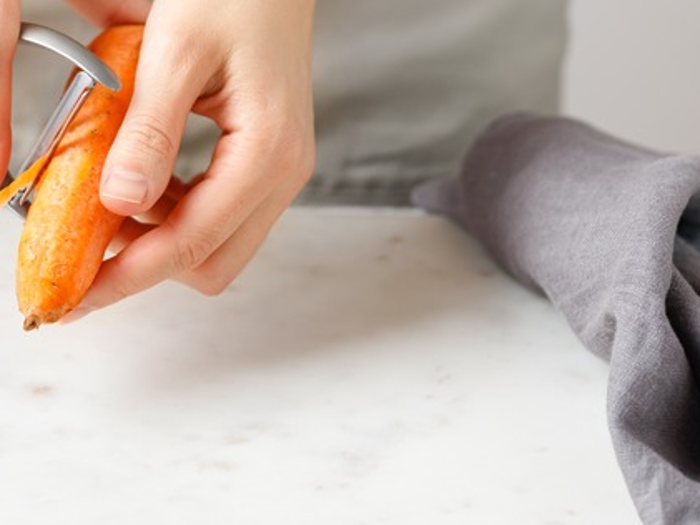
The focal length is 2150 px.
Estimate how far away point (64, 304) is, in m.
0.66
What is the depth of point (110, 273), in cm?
67.1
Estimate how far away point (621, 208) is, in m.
0.70
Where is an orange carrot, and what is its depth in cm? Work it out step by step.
Position in the image: (73, 195)
Endpoints: (34, 328), (127, 25)
Apparent size = sqrt((127 - 34)^2 + (328 - 25)^2) = 317 px
Physical size: about 9.8 cm
Distance from the camera = focal length * physical size / apparent size = 2150 * 9.8 / 317 = 66.5 cm
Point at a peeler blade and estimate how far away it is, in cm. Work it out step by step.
Position in the image: (52, 137)
Endpoints: (12, 210), (85, 72)
Apparent size = sqrt((85 - 12)^2 + (210 - 72)^2) = 156 px
Physical size: about 4.8 cm
Distance from the camera = focal length * physical size / apparent size = 2150 * 4.8 / 156 = 66.2 cm
